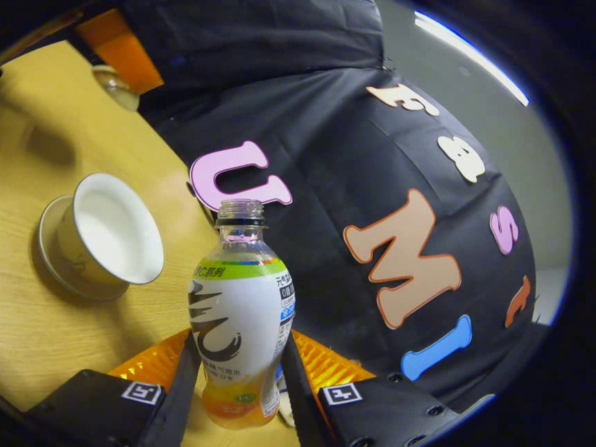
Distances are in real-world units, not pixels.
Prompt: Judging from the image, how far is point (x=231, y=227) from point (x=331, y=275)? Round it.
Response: 55 centimeters

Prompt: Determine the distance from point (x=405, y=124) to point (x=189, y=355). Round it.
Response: 107 centimeters

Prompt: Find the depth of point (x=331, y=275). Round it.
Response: 62 centimeters

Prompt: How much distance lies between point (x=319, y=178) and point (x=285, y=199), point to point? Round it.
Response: 14 centimeters

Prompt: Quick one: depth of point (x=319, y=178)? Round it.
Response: 73 centimeters

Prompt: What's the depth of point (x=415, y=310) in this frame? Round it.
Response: 55 centimeters

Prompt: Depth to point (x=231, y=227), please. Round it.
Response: 12 centimeters

